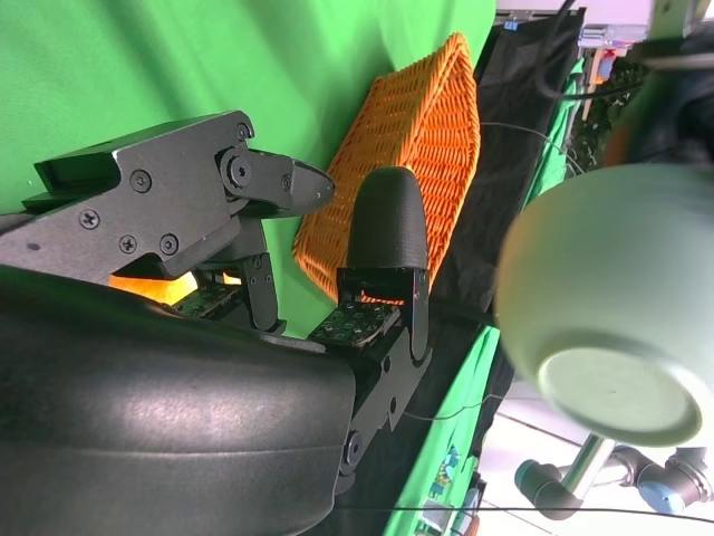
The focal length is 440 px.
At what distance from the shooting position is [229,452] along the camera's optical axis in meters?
0.072

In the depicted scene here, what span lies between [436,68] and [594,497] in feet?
5.212

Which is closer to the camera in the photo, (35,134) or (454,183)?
(35,134)

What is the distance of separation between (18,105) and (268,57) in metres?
0.168

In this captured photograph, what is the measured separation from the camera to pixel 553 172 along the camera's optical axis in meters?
1.058

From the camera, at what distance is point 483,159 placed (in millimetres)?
1020

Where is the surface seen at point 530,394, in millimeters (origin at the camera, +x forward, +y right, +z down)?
(1604, 619, 475)

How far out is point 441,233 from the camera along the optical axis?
0.506 meters

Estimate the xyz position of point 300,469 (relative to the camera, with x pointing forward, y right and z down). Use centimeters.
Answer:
(8.6, -1.3, 4.1)

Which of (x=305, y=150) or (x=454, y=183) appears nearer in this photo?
(x=305, y=150)

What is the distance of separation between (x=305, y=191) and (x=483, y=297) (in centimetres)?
82.2

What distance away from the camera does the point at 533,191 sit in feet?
3.261

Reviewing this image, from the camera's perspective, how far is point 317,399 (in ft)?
0.292

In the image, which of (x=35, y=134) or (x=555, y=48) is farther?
(x=555, y=48)

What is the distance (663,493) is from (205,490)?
1.637 metres

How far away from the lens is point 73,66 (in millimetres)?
196

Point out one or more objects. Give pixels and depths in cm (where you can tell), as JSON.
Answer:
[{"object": "basket", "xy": [412, 145], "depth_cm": 35.1}, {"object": "bowl", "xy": [608, 302]}]

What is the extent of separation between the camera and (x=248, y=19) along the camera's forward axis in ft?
0.925
